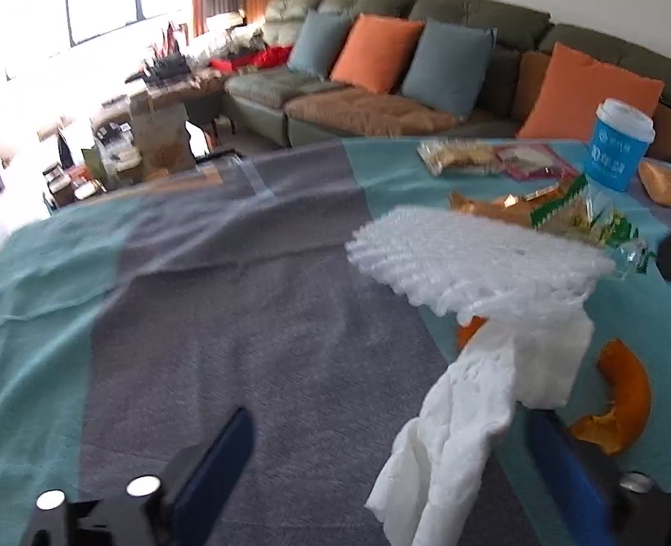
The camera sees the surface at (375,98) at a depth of 146.5cm.
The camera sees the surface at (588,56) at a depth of 89.5cm.
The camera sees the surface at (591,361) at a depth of 14.2cm.
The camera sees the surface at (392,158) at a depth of 29.1cm.
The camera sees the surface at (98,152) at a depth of 86.7cm.
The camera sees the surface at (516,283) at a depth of 12.0cm.
